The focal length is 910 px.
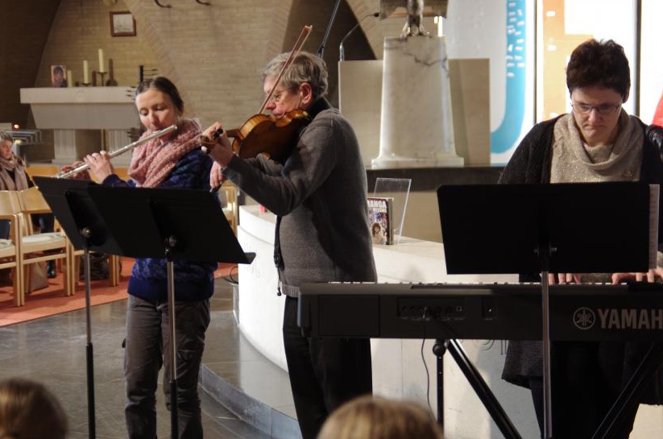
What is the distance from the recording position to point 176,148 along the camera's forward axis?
124 inches

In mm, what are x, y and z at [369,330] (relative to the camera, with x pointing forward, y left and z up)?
(2216, -92, -269)

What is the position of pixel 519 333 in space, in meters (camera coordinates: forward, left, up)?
(2.17, -0.45, -0.27)

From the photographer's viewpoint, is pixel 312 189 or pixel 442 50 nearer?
pixel 312 189

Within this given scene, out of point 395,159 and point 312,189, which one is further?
point 395,159

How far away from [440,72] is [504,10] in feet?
5.26

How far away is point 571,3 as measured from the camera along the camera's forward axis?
24.3ft

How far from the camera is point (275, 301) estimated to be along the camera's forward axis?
5.02 metres

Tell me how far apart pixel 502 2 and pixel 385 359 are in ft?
15.0

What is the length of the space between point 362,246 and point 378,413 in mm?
1634

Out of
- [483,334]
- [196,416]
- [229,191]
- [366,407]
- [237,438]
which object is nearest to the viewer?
[366,407]

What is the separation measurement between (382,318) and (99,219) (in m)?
1.11

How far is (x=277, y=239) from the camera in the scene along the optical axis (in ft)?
9.44

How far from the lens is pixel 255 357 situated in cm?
522

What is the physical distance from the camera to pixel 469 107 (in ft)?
22.4

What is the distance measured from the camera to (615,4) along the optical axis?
23.5 feet

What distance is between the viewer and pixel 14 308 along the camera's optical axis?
7.44m

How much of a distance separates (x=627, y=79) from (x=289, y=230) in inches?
42.4

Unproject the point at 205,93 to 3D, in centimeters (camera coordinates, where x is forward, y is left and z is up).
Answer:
(1344, 187, 187)

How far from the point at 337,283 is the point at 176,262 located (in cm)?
104

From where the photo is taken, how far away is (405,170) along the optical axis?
6.32 m

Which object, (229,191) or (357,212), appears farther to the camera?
(229,191)

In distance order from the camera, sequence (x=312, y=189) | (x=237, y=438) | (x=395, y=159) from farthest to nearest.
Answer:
1. (x=395, y=159)
2. (x=237, y=438)
3. (x=312, y=189)
